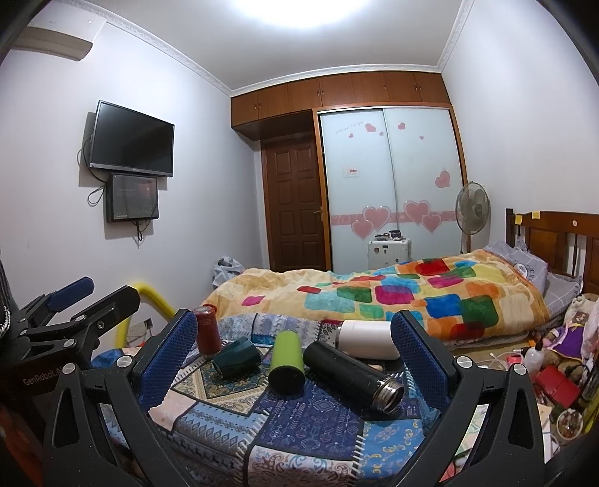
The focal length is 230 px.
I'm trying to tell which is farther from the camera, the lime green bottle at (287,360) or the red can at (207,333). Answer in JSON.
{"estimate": "red can"}
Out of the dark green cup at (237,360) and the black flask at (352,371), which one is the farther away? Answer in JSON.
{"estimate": "dark green cup"}
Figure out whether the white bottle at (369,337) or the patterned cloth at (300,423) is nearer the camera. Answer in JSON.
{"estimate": "patterned cloth"}
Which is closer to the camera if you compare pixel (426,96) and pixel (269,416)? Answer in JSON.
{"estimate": "pixel (269,416)"}
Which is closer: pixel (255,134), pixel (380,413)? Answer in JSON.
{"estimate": "pixel (380,413)"}
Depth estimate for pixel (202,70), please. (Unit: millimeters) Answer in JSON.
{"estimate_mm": 1739}
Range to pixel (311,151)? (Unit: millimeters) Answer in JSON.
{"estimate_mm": 2859}
